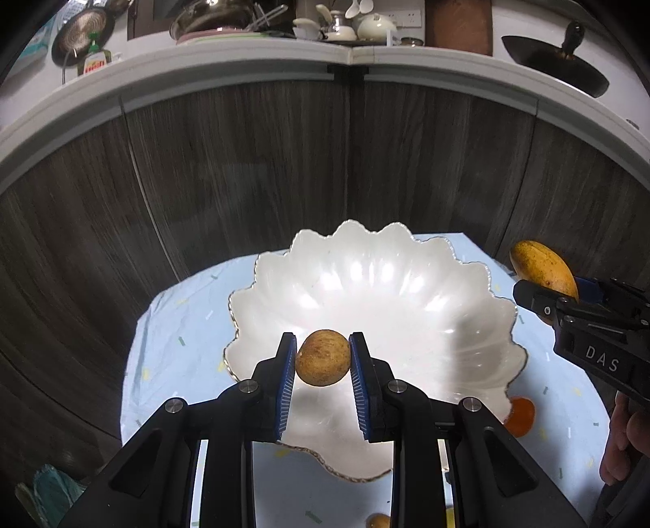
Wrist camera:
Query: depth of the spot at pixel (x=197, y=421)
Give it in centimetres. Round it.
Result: 6
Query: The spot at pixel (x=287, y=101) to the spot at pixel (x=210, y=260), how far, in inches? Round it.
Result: 12
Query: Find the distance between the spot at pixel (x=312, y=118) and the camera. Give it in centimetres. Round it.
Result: 42
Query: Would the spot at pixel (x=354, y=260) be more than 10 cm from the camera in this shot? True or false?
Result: true
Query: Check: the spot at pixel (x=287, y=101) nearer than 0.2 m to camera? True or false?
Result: false
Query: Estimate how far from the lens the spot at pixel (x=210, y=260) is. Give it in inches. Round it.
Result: 16
